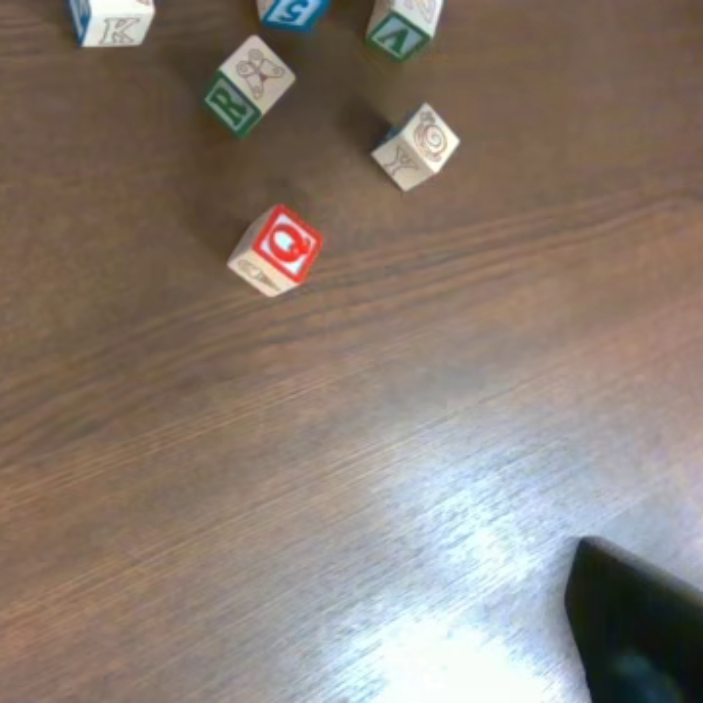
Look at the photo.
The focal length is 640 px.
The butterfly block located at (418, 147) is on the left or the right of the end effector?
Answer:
Right
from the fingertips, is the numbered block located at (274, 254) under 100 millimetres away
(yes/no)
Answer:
No
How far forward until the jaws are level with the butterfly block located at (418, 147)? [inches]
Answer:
11.4 inches
